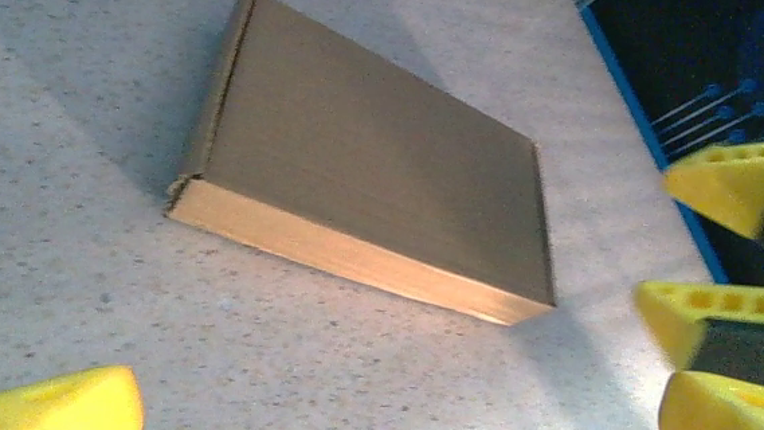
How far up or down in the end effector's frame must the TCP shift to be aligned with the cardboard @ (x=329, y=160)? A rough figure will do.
Down 0.05 m.
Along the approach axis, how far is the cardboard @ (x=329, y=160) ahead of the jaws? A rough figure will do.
Approx. 0.24 m.
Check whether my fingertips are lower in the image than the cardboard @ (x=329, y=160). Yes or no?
Yes.
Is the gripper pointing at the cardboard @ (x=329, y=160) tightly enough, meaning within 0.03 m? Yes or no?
no
